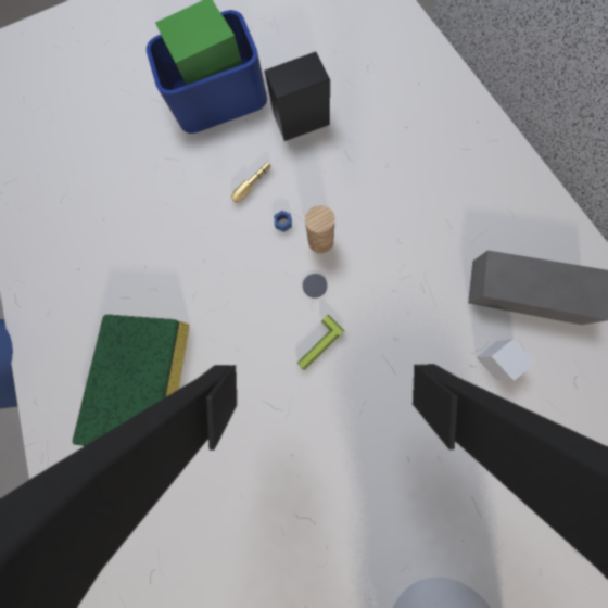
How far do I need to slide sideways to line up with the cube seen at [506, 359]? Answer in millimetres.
138 millimetres right
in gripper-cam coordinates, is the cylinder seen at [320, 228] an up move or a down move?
Up
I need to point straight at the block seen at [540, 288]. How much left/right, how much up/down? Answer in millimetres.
169 millimetres right; 44 millimetres up
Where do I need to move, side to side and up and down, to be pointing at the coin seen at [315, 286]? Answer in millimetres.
1 millimetre left; 44 millimetres up
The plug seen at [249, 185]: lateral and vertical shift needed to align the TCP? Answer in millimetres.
64 millimetres left; 140 millimetres up
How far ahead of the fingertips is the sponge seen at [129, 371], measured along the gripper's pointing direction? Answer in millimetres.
78 millimetres
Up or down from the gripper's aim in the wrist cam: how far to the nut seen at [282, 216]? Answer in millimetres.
109 millimetres up
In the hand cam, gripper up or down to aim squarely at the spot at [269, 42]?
Up
